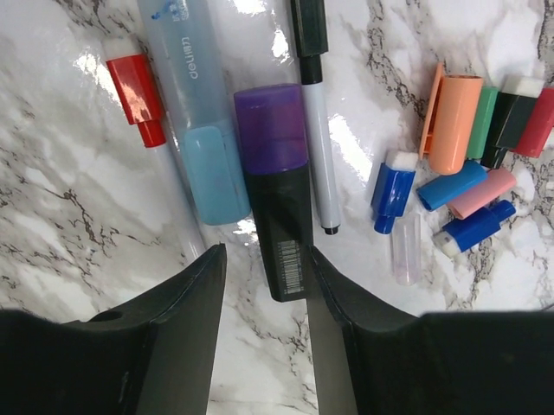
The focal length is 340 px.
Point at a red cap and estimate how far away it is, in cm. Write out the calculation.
Pixel: (132, 73)
Edge pixels: (125, 56), (156, 146)
Apparent span = √((156 - 125)² + (146 - 56)²) = 95 px
Real span ≈ 3.4 cm
Depth = focal length · real span / apparent span = 340 · 3.4 / 95 = 12.2 cm
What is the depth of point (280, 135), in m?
0.135
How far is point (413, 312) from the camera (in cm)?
20.5
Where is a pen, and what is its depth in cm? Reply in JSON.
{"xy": [306, 17], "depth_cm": 12.2}
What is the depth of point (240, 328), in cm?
19.5
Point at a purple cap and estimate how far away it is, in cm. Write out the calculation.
Pixel: (270, 111)
Edge pixels: (267, 87), (276, 172)
Apparent span = √((276 - 267)² + (172 - 87)²) = 85 px
Real span ≈ 3.3 cm
Depth = focal length · real span / apparent span = 340 · 3.3 / 85 = 13.2 cm
